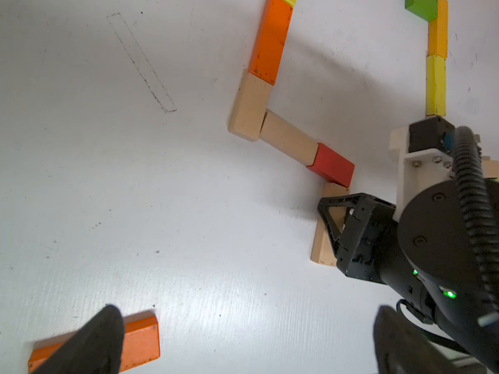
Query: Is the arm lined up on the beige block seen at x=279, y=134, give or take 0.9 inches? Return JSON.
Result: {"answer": false}
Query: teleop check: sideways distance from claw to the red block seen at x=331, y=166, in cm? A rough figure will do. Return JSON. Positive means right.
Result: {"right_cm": 10}
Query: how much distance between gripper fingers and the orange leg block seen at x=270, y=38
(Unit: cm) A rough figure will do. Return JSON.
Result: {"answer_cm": 26}
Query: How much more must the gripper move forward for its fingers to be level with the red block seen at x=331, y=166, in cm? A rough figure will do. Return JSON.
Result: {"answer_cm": 22}
